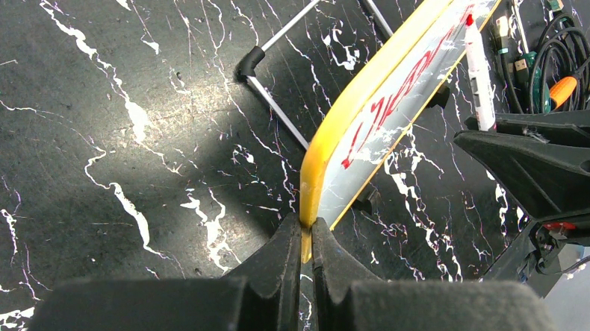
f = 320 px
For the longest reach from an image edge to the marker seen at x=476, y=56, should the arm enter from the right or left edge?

left

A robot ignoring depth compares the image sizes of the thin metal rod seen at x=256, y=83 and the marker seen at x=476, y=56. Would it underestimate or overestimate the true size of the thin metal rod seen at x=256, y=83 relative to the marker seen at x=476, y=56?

underestimate

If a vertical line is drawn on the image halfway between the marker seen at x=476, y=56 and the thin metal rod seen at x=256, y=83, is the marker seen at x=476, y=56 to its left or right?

right

